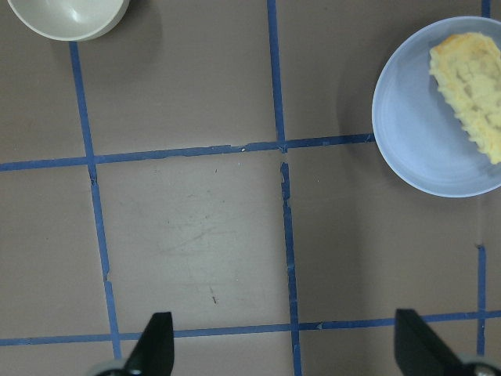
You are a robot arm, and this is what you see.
How far away does the bread at 473,87 sit from the point where this was shot?
38.5 cm
How much higher or lower than the tool line is the bread at 473,87, as seen by the wrist camera?
Up 14.0 cm
What's the hand-relative offset to the plate at 415,126?
Right 17.9 cm; up 10.1 cm; forward 28.8 cm
